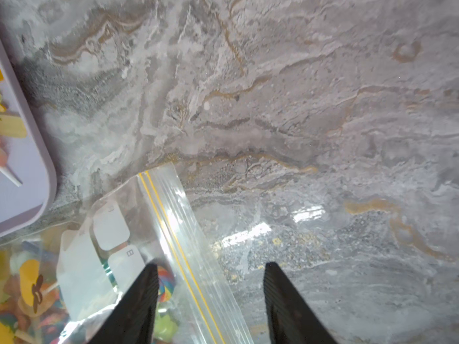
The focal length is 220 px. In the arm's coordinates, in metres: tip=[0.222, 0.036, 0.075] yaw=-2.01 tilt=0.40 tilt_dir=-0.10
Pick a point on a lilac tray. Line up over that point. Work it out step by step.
Lilac tray: pixel (15, 207)
Going straight down, the gripper lands at: (222, 216)
Gap right in the picture: about -0.169 m
Gap up in the picture: about -0.002 m
Picture right, in the arm's axes = (cos(yaw), sin(yaw)) = (cos(-2.01), sin(-2.01)) = (-0.425, -0.905)
Picture up, in the arm's axes = (-sin(yaw), cos(yaw)) = (0.905, -0.425)
Move = gap right * picture right + gap up * picture up = -0.169 * (-0.425, -0.905) + (-0.002) * (0.905, -0.425) = (0.070, 0.154) m
Goal = tip + move = (0.222, 0.036) + (0.070, 0.154) = (0.292, 0.190) m
Length of the move = sqrt(0.070^2 + 0.154^2) = 0.169 m
Lined up before the move (within 0.02 m)? 0.169 >= 0.02, so no
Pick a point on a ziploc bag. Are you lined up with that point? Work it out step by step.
Ziploc bag: pixel (68, 274)
Going straight down, the gripper lands at: (222, 216)
Gap right in the picture: about -0.095 m
Gap up in the picture: about -0.028 m
Picture right, in the arm's axes = (cos(yaw), sin(yaw)) = (cos(-2.01), sin(-2.01)) = (-0.425, -0.905)
Picture up, in the arm's axes = (-sin(yaw), cos(yaw)) = (0.905, -0.425)
Move = gap right * picture right + gap up * picture up = -0.095 * (-0.425, -0.905) + (-0.028) * (0.905, -0.425) = (0.015, 0.098) m
Goal = tip + move = (0.222, 0.036) + (0.015, 0.098) = (0.237, 0.134) m
Length of the move = sqrt(0.015^2 + 0.098^2) = 0.099 m
Lined up (within 0.02 m)? 0.099 >= 0.02, so no
